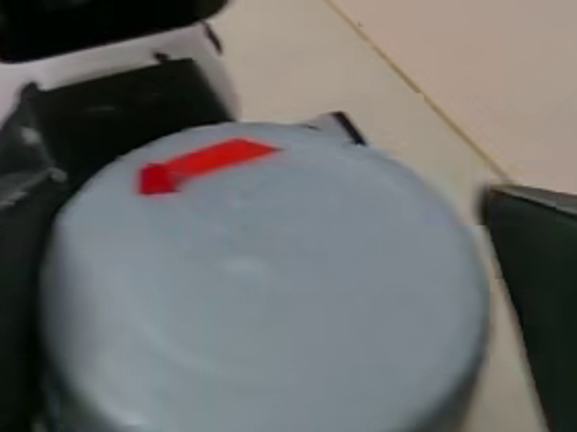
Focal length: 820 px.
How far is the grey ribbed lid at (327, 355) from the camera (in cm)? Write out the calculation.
Real size ≈ 4.5 cm
Opposite edges: (46, 355), (487, 355)
Apparent size = 487 - 46 = 441 px
Depth = focal length × real size / apparent size = 820 × 4.5 / 441 = 8.4 cm
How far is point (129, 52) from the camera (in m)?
0.146
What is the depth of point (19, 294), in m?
0.081
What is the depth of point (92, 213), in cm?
9.6
